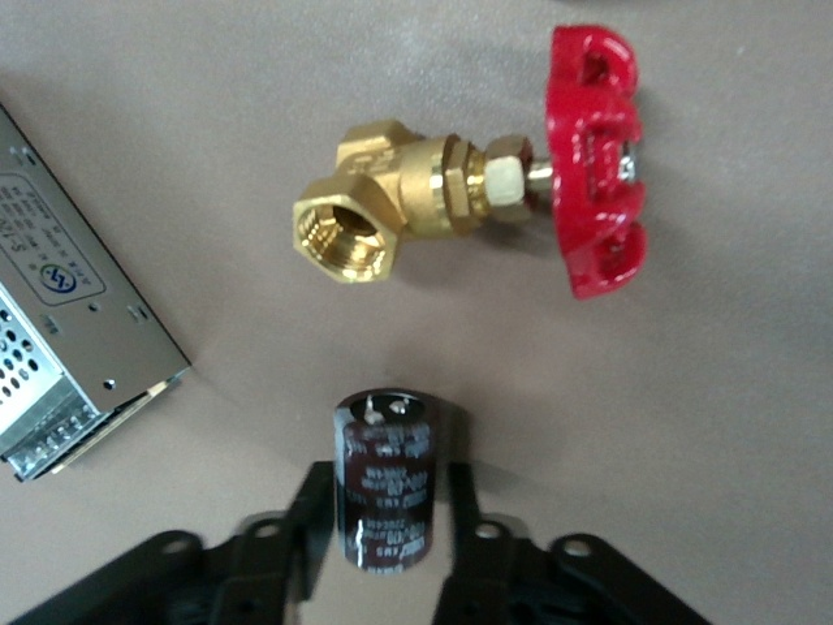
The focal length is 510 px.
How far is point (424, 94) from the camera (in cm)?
13.1
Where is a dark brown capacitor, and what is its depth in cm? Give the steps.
Pixel: (385, 429)
Edge pixels: (386, 389), (386, 573)
Apparent size = 573 - 389 = 184 px
Physical size: about 5.1 cm
Depth = focal length * physical size / apparent size = 510 * 5.1 / 184 = 14.1 cm
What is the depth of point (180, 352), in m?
0.183
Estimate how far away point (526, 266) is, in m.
0.136
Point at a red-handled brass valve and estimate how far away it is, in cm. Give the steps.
Pixel: (400, 188)
Edge pixels: (337, 162), (634, 162)
Apparent size = 634 - 337 = 297 px
Physical size: about 6.6 cm
Depth = focal length * physical size / apparent size = 510 * 6.6 / 297 = 11.3 cm
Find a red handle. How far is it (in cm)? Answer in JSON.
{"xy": [594, 123], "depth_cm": 8.0}
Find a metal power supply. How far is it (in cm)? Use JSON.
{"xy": [87, 354], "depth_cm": 15.3}
